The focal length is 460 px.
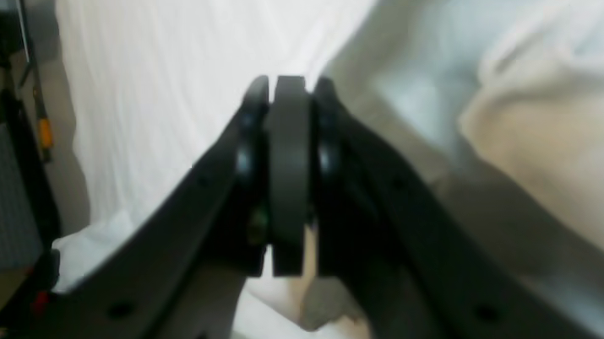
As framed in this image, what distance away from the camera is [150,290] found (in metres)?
0.062

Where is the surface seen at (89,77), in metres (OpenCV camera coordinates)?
(-0.216, -0.095, 0.468)

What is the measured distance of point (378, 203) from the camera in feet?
0.254

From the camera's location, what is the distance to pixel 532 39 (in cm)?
11.1

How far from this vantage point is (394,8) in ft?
0.471

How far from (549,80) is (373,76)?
58 mm

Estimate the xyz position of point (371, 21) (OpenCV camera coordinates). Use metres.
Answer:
(0.023, -0.050, 0.152)

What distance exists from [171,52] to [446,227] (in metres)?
0.256

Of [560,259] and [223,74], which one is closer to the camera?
[560,259]

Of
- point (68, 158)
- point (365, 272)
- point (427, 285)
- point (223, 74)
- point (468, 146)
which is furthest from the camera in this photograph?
point (68, 158)

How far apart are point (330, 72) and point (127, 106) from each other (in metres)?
0.253

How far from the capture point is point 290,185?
0.088m

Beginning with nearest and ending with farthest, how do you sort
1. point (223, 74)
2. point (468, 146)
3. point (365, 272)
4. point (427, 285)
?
point (427, 285), point (365, 272), point (468, 146), point (223, 74)

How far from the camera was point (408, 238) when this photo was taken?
0.226 feet

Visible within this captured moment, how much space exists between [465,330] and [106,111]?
43.0 cm

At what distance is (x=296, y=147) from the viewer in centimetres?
8.9

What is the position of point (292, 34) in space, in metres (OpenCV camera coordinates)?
(-0.004, -0.055, 0.188)

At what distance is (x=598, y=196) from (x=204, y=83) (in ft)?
0.663

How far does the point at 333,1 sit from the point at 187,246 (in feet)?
0.408

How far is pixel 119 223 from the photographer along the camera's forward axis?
1.443 feet

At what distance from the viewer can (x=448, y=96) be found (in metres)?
0.133

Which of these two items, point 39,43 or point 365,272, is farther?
point 39,43

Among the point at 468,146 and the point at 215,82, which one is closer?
the point at 468,146
